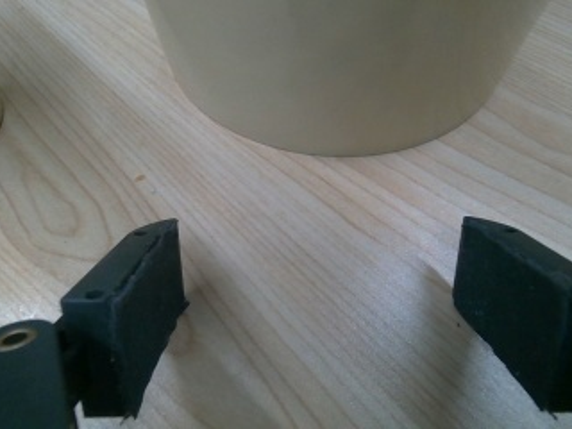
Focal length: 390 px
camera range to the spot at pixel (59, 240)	112 millimetres
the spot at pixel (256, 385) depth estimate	93 millimetres
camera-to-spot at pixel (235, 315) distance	102 millimetres
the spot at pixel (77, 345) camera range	60 millimetres
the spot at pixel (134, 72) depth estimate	147 millimetres
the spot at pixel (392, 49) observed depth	93 millimetres
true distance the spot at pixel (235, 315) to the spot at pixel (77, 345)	46 millimetres
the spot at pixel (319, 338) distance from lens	99 millimetres
